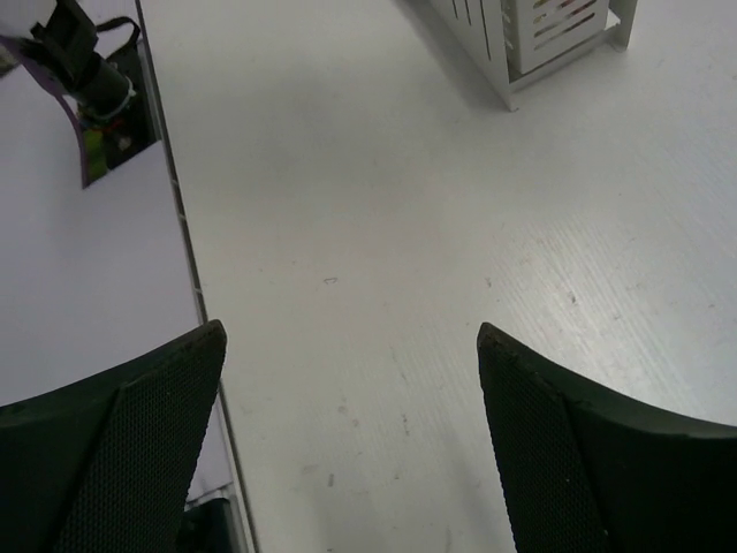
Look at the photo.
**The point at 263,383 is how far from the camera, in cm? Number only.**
39.2

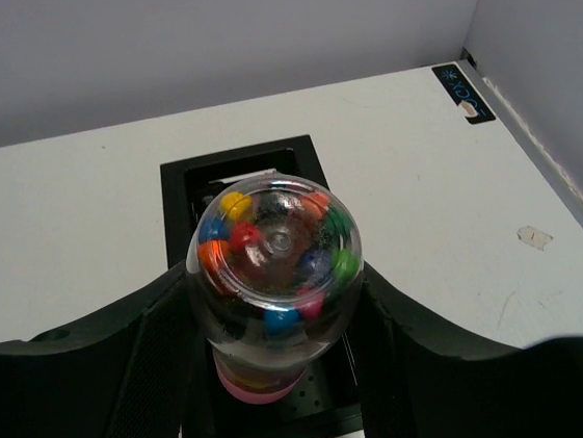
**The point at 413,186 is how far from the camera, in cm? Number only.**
42.6

